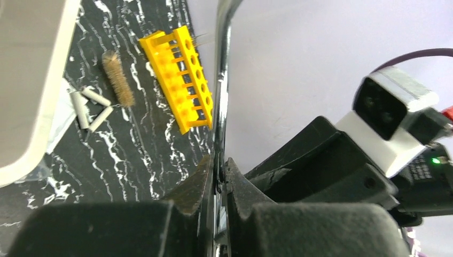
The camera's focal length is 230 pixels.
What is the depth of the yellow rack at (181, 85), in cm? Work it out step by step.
Actual size ≈ 10.1 cm
Edge pixels: (162, 89), (203, 71)
Apparent size = √((203 − 162)² + (89 − 71)²) = 45 px
Depth = focal length × actual size / apparent size = 230 × 10.1 / 45 = 51.6 cm
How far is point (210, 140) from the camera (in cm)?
71.3
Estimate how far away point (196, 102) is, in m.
0.65
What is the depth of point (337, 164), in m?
0.19
